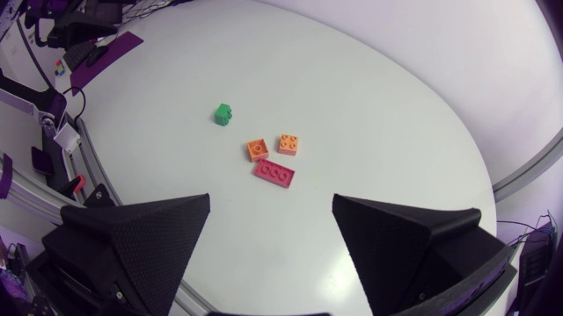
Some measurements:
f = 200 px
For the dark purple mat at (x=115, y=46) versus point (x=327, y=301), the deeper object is the dark purple mat at (x=115, y=46).
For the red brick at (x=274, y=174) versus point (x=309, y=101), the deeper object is point (x=309, y=101).
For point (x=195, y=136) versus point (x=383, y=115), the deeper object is point (x=383, y=115).
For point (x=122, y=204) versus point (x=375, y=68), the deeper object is point (x=375, y=68).
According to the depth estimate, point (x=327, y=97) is 18 in from the camera.
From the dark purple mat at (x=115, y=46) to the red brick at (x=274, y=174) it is 34 in.
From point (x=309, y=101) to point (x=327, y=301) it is 16 in.
